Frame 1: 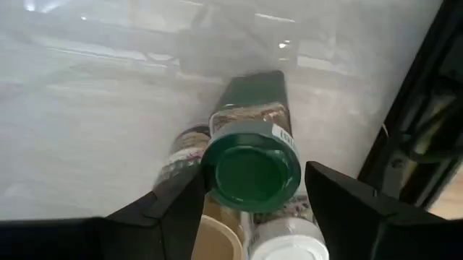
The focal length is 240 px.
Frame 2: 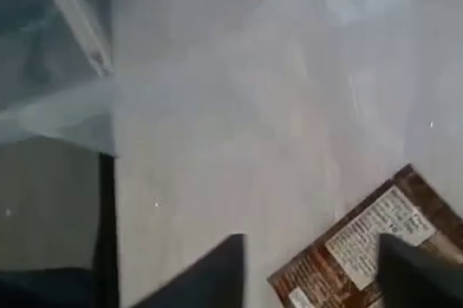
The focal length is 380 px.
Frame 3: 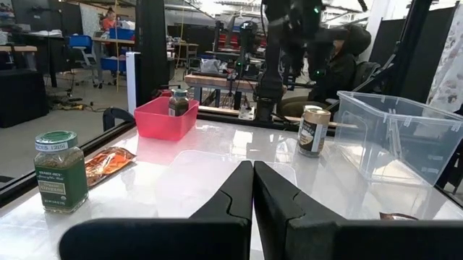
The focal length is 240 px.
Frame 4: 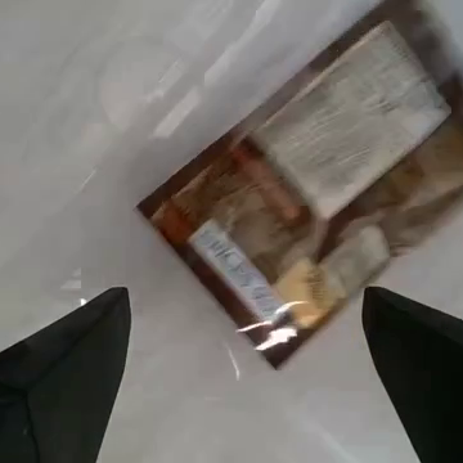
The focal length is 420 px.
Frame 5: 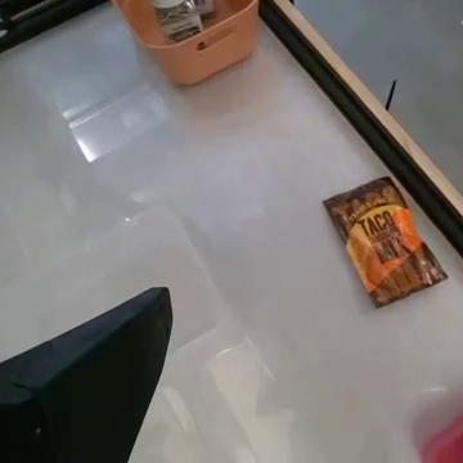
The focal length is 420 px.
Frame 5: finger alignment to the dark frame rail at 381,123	9 centimeters to the right, then 1 centimeter up
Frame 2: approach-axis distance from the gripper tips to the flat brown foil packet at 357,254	13 centimeters
